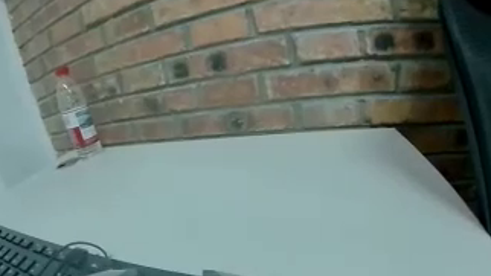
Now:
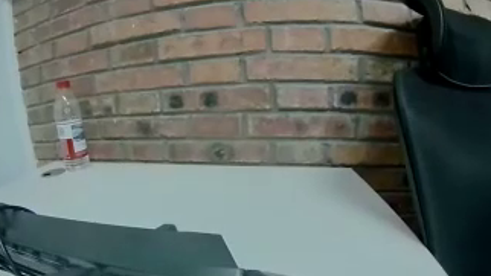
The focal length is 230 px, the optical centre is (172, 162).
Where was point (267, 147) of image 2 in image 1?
[291, 110]
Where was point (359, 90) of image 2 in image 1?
[395, 31]
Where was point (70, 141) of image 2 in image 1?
[78, 129]
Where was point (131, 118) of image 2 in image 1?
[137, 95]
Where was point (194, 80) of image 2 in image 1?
[197, 42]
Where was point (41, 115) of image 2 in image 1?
[51, 106]
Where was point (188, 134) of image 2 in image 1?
[199, 106]
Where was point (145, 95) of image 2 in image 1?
[147, 68]
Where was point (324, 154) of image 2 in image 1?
[360, 113]
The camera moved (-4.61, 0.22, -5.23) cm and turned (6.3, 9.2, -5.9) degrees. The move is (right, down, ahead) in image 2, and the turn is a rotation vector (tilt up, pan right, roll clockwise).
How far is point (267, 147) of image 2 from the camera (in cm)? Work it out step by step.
Match in image 1: (291, 110)
Lens distortion: too large to triangulate
Depth by eye ≈ 47.1 cm
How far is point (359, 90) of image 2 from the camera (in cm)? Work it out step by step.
Match in image 1: (395, 31)
Lens distortion: too large to triangulate
Depth by eye ≈ 37.6 cm
